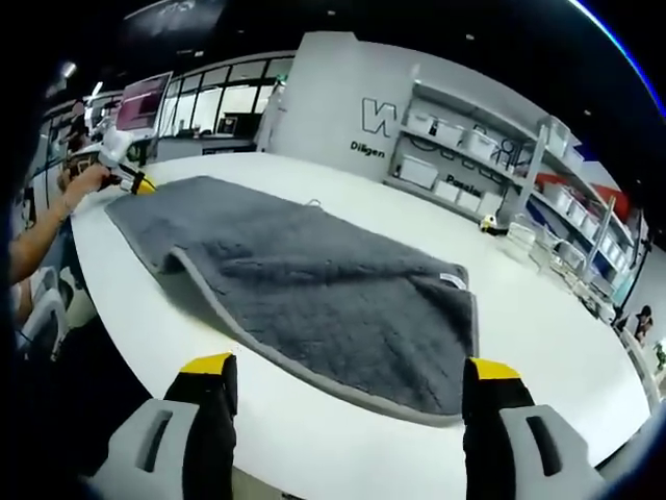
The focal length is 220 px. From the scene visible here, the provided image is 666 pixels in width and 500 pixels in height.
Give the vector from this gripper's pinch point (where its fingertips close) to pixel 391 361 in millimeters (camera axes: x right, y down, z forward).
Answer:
(27, 30, 41)

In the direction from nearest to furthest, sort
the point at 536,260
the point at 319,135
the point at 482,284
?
the point at 482,284, the point at 536,260, the point at 319,135

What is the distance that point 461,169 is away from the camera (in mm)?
2314

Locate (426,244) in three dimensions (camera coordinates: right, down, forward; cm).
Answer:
(17.6, -3.5, 46.4)

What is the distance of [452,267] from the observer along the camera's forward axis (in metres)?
0.345

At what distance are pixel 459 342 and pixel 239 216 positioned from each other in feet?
1.165

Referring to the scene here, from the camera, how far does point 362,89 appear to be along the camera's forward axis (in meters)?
2.207

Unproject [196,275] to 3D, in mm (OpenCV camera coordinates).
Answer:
(-139, 14, 170)

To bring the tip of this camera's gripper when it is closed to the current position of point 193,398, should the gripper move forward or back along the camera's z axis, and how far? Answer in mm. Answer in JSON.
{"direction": "back", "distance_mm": 64}

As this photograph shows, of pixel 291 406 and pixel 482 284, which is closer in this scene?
pixel 291 406

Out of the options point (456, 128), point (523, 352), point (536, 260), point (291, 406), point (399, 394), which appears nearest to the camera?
point (291, 406)

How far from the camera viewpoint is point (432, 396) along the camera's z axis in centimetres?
14.2

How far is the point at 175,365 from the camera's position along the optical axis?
0.362 feet

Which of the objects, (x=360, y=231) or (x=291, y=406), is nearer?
(x=291, y=406)

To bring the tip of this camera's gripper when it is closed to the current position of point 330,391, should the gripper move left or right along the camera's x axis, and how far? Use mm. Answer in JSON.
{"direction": "left", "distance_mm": 23}

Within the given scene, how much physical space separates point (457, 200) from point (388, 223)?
1.932 meters

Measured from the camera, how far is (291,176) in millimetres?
708

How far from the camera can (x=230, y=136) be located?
207.4 centimetres

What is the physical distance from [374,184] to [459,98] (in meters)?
1.689

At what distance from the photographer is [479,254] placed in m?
0.535

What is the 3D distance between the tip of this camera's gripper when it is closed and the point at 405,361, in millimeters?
65

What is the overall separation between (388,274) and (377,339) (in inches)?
4.47

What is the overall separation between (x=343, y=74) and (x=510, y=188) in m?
2.604

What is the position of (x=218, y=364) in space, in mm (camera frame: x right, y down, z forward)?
(-63, 51, 86)

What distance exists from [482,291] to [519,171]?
2.849 metres

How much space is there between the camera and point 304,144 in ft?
8.736

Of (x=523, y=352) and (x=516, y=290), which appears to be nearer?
(x=523, y=352)
